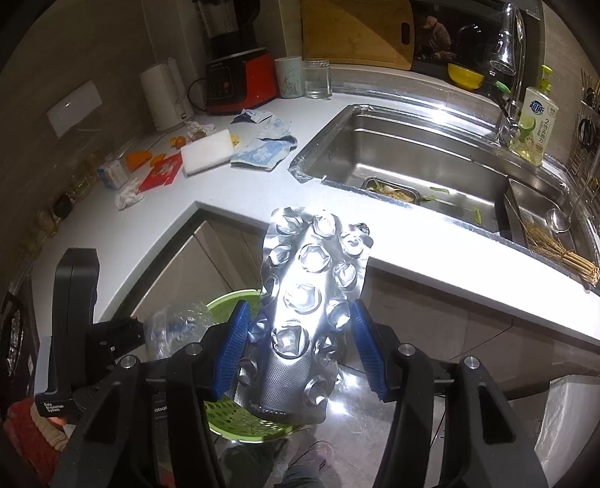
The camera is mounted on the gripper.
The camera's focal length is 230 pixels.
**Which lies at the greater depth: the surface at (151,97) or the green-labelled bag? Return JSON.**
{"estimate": null}

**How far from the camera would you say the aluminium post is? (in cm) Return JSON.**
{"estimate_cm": null}

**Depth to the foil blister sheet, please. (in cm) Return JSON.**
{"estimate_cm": 11.2}

